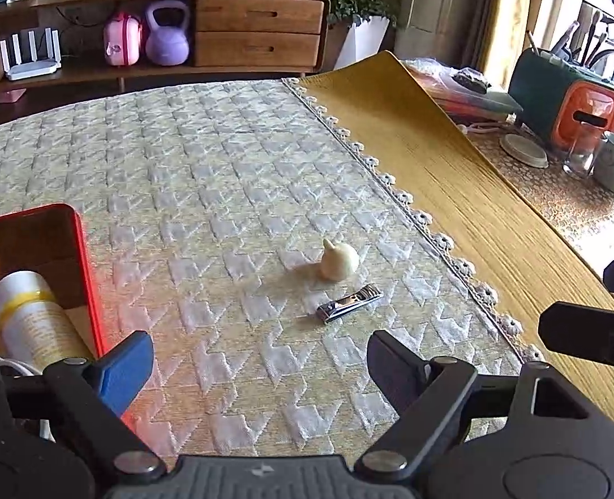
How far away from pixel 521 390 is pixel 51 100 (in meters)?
1.938

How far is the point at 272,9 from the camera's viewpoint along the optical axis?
144.1cm

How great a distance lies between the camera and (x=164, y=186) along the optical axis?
0.388 meters

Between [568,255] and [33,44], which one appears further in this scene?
[33,44]

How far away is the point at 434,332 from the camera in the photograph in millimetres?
305

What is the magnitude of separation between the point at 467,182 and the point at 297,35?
1317 millimetres

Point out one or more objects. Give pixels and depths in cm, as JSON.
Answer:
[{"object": "quilted cloth", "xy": [209, 176], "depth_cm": 41.2}, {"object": "red tin", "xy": [84, 256], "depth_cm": 22.7}]

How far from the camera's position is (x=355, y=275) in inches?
13.28

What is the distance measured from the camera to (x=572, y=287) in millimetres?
369

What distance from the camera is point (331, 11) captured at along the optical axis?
1.508 meters

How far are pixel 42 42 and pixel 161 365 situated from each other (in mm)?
1772

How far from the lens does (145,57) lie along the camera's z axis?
148.8 centimetres

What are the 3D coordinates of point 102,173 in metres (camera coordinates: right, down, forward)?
(-0.206, -0.077, 0.391)

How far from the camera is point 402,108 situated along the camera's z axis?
1.930ft

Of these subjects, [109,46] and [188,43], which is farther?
[188,43]

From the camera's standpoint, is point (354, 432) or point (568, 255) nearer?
point (354, 432)

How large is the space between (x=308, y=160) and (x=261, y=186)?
0.077 meters

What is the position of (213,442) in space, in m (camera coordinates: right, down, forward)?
(-0.051, 0.110, 0.220)
